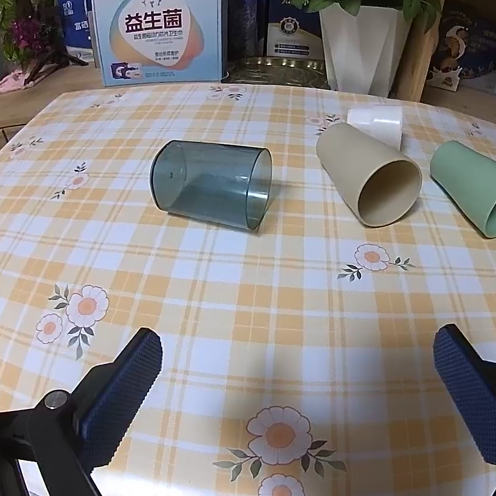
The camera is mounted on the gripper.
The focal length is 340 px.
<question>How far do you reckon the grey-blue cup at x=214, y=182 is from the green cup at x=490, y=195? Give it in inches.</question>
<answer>Approx. 10 inches</answer>
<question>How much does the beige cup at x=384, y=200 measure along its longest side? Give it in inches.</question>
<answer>Approx. 5 inches</answer>
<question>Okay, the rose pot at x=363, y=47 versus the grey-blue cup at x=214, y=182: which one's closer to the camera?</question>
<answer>The grey-blue cup</answer>
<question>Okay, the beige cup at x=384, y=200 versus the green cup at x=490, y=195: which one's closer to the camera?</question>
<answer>The green cup</answer>
